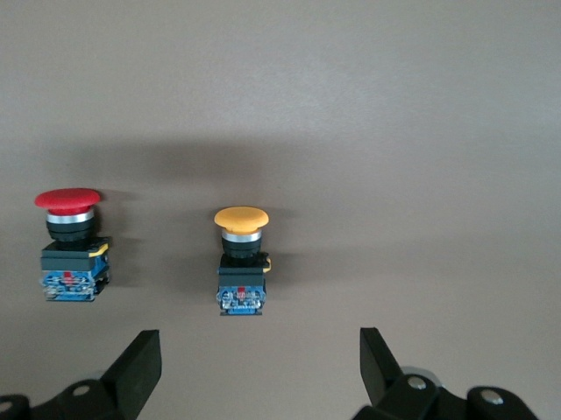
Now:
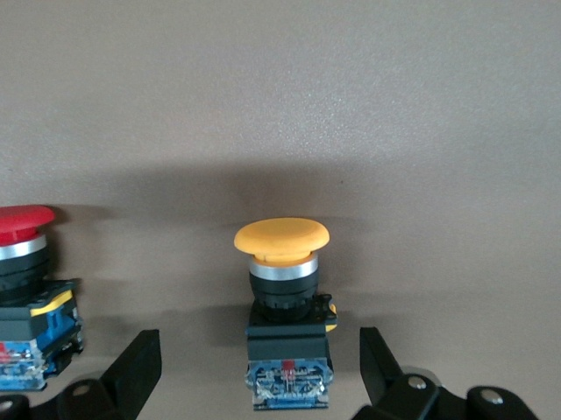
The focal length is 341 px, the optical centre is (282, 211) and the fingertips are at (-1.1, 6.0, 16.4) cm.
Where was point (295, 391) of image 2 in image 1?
[244, 304]
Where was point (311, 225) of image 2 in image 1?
[259, 212]
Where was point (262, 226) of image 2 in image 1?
[230, 211]
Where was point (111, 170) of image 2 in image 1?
[134, 162]
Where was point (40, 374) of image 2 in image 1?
[92, 292]
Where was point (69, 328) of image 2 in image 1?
[103, 267]
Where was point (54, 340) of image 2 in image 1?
[98, 273]
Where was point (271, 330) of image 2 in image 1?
[232, 269]
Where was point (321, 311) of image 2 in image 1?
[261, 261]
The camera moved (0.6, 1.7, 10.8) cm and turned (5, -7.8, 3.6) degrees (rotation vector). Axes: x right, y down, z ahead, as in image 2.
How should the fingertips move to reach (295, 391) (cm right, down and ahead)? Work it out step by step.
In image 1: (244, 304)
Lens distortion: small
Corrected for the turn = (244, 304) rotated by (-5, 7.8, -3.6) degrees = (297, 337)
Parallax in y = 337 - 391 = -54 px
Pixels from centre = 337 - 211 = 126 px
Depth = (focal length × move down - pixels from centre × move ahead) / parallax = (341 × 1.7 - 126 × 10.8) / (-54) = (579.7 - 1360.8) / (-54) = -781.1 / (-54) = 14.5 cm
Right of the camera = (x - centre x) × depth / focal length = (295 - 282) × 14.5 / 341 = 0.6 cm
Down from the camera = (y - centre y) × depth / focal length = (391 - 211) × 14.5 / 341 = 7.7 cm
Offset = (right, down, depth) - fingertips = (0.6, 7.7, 14.5) - (-1.1, 6.0, 16.4) = (1.7, 1.7, -1.9) cm
Between the fingers? maybe
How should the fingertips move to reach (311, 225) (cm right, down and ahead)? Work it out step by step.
In image 1: (259, 212)
Lens distortion: small
Corrected for the turn = (259, 212) rotated by (-5, 7.8, -3.6) degrees = (307, 242)
Parallax in y = 242 - 225 = 17 px
Pixels from centre = 242 - 211 = 31 px
Depth = (focal length × move down - pixels from centre × move ahead) / parallax = (341 × 1.7 - 31 × 10.8) / 17 = (579.7 - 334.8) / 17 = 244.9 / 17 = 14.4 cm
Right of the camera = (x - centre x) × depth / focal length = (311 - 282) × 14.4 / 341 = 1.2 cm
Down from the camera = (y - centre y) × depth / focal length = (225 - 211) × 14.4 / 341 = 0.6 cm
Offset = (right, down, depth) - fingertips = (1.2, 0.6, 14.4) - (-1.1, 6.0, 16.4) = (2.3, -5.4, -2.0) cm
Between the fingers? no
